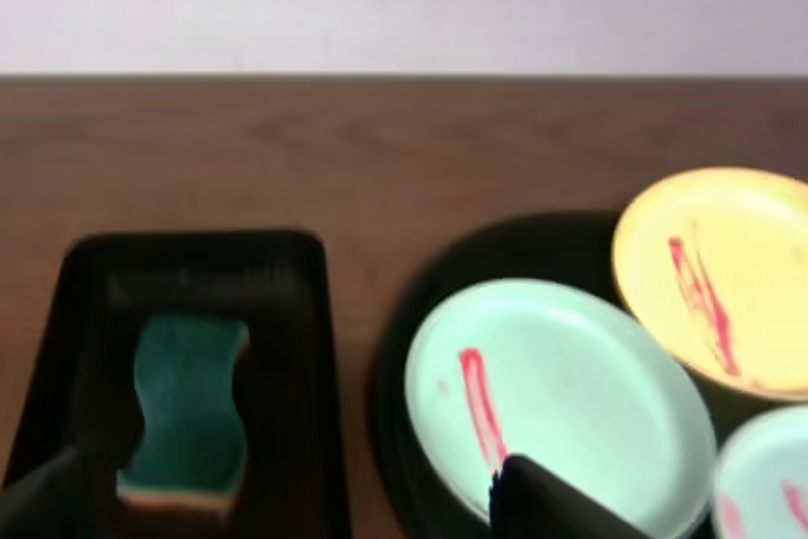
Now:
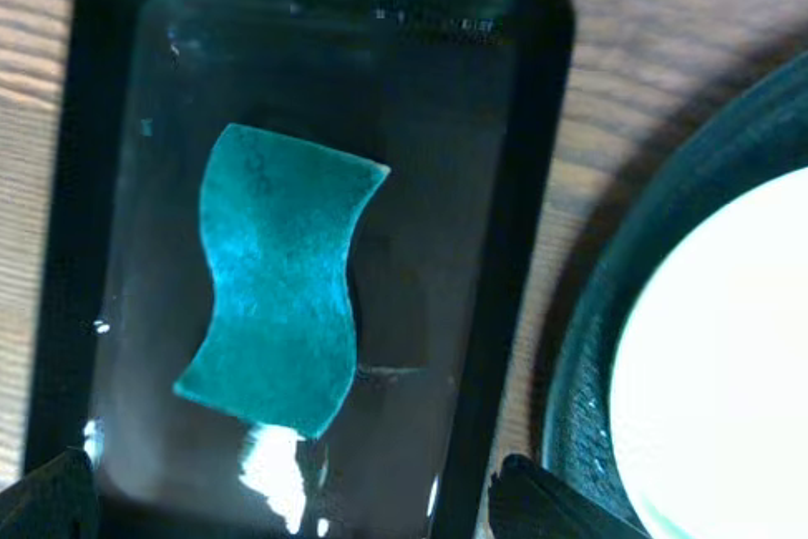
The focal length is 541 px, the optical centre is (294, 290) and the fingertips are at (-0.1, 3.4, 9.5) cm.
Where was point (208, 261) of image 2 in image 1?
[140, 402]
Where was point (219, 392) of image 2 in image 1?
[152, 475]
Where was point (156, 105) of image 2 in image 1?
[103, 330]
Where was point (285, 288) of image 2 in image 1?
[192, 403]
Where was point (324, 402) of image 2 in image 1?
[229, 467]
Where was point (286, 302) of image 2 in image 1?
[194, 409]
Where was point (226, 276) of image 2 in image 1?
[153, 402]
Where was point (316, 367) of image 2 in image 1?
[219, 446]
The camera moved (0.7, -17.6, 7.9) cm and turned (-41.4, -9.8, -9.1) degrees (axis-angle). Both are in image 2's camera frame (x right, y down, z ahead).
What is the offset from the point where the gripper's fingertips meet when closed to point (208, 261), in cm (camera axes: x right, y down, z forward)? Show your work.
Match in image 1: (140, 402)
Lens distortion: small
Without the rotation = (140, 402) rotated by (41.4, 9.8, 9.1) degrees = (243, -37)
Disparity in y = -37 - 261 = -298 px
Pixels from centre = -37 - 290 = -327 px
Depth = (focal length × move down - pixels from centre × move ahead) / disparity = (541 × (-17.6) - (-327) × 7.9) / (-298) = (-9521.6 - (-2583.3)) / (-298) = -6938.3 / (-298) = 23.3 cm
Right of the camera = (x - centre x) × depth / focal length = (208 - 294) × 23.3 / 541 = -3.7 cm
Down from the camera = (y - centre y) × depth / focal length = (261 - 290) × 23.3 / 541 = -1.2 cm
From the fingertips = (right, down, depth) - fingertips = (-3.7, -1.2, 23.3) - (-0.1, 3.4, 9.5) = (-3.6, -4.6, 13.8) cm
Is that point where the fingertips would close? no
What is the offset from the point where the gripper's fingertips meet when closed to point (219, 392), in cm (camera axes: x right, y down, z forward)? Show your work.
Match in image 1: (152, 475)
Lens distortion: small
Without the rotation = (152, 475) rotated by (41.4, 9.8, 9.1) degrees = (253, 49)
Disparity in y = 49 - 392 = -343 px
Pixels from centre = 49 - 290 = -241 px
Depth = (focal length × move down - pixels from centre × move ahead) / disparity = (541 × (-17.6) - (-241) × 7.9) / (-343) = (-9521.6 - (-1903.9)) / (-343) = -7617.7 / (-343) = 22.2 cm
Right of the camera = (x - centre x) × depth / focal length = (219 - 294) × 22.2 / 541 = -3.1 cm
Down from the camera = (y - centre y) × depth / focal length = (392 - 290) × 22.2 / 541 = 4.2 cm
From the fingertips = (right, down, depth) - fingertips = (-3.1, 4.2, 22.2) - (-0.1, 3.4, 9.5) = (-3.0, 0.8, 12.7) cm
Is that point where the fingertips would close? no
